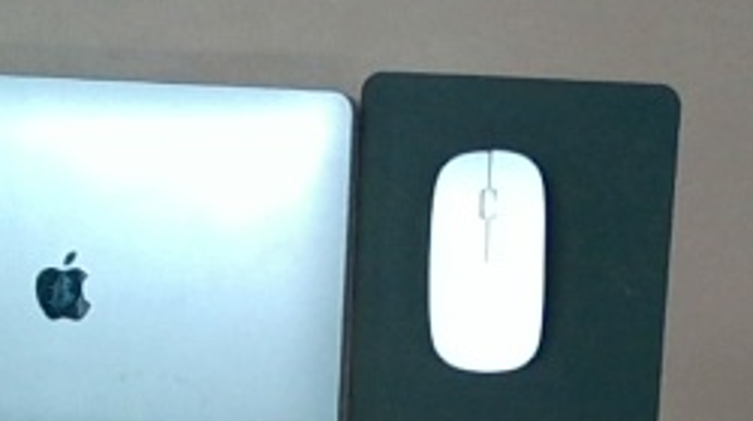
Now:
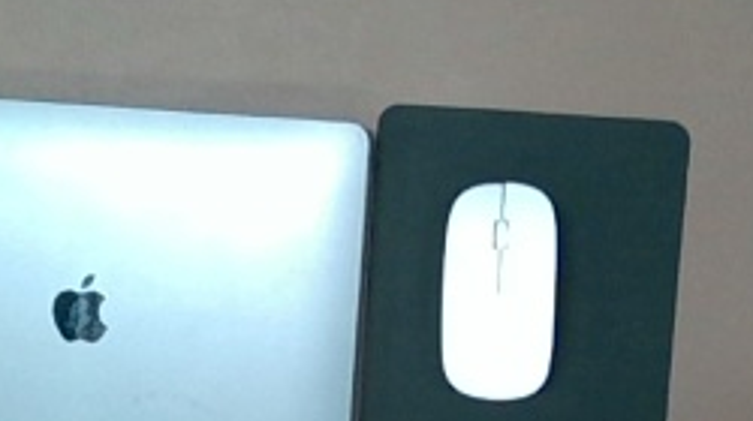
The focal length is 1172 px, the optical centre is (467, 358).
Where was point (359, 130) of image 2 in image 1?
[343, 99]
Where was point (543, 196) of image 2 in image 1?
[531, 164]
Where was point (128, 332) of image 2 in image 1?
[111, 309]
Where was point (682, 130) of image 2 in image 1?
[672, 93]
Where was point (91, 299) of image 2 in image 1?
[74, 276]
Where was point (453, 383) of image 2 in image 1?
[443, 355]
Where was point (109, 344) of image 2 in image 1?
[94, 321]
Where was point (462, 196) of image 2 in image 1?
[448, 165]
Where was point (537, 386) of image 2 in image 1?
[528, 357]
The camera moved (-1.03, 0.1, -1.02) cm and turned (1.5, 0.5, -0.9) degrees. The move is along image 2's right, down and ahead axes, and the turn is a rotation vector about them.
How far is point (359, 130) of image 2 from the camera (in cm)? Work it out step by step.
Same point in image 1: (343, 99)
Lens distortion: small
Without the rotation = (343, 99) rotated by (-1.5, -0.5, 0.9) degrees = (337, 129)
Shift in x = 337 − 359 = -22 px
Pixels from centre = 337 − 467 = -130 px
Depth = (focal length × move right − pixels from centre × move ahead) ÷ shift = (1172 × (-1.03) − (-130) × (-1.02)) ÷ (-22) = (-1207.16 − 132.6) ÷ (-22) = -1339.76 ÷ (-22) = 60.9 cm
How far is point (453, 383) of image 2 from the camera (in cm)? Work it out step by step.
Same point in image 1: (443, 355)
Lens distortion: small
Without the rotation = (443, 355) rotated by (-1.5, -0.5, 0.9) degrees = (433, 385)
Shift in x = 433 − 453 = -20 px
Pixels from centre = 433 − 467 = -34 px
Depth = (focal length × move right − pixels from centre × move ahead) ÷ shift = (1172 × (-1.03) − (-34) × (-1.02)) ÷ (-20) = (-1207.16 − 34.68) ÷ (-20) = -1241.84 ÷ (-20) = 62.1 cm
